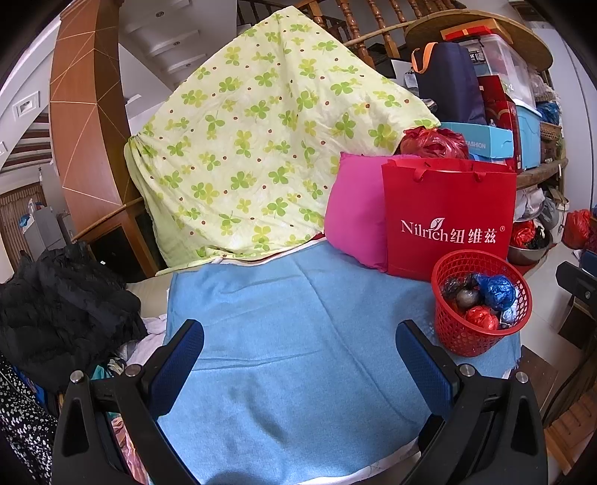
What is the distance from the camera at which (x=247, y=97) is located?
968 mm

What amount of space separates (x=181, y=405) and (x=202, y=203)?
0.92 metres

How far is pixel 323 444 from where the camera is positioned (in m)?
0.29

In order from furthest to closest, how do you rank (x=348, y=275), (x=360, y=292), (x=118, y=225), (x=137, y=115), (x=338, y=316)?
(x=137, y=115) > (x=118, y=225) > (x=348, y=275) > (x=360, y=292) > (x=338, y=316)

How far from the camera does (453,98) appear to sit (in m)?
0.54

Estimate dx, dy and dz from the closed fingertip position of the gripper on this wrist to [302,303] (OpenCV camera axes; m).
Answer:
(0.014, 0.102, 0.525)

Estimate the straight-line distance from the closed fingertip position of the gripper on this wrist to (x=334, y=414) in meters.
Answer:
0.34

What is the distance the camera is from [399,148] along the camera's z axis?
0.68 m

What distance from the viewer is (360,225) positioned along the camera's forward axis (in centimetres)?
69.2

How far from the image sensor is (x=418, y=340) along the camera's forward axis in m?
0.09

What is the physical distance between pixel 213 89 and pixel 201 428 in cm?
139.1

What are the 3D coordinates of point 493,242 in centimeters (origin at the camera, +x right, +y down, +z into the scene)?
(46.4, -3.3, 39.5)

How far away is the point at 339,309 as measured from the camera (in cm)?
59.2

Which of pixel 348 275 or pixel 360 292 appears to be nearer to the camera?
pixel 360 292

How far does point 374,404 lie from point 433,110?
965 mm

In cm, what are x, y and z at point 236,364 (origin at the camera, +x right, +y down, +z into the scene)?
(-15.3, 26.7, 50.7)

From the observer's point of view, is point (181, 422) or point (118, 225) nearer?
point (181, 422)

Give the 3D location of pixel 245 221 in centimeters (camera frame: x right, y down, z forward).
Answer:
(-25.8, -17.0, 109.4)

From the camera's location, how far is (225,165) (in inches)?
41.92

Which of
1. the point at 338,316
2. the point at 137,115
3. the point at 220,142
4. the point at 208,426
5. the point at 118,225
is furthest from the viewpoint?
the point at 137,115

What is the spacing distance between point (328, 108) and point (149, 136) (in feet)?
3.08

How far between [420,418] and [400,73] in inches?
68.78

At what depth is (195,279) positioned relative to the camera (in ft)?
2.68

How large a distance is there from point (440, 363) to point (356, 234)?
669mm

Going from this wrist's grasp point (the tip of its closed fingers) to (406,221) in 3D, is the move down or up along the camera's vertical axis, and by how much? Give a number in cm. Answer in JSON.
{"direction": "up", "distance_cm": 12.1}

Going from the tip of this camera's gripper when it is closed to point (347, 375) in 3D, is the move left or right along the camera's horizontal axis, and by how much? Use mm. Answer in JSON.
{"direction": "right", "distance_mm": 101}

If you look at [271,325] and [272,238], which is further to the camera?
[272,238]
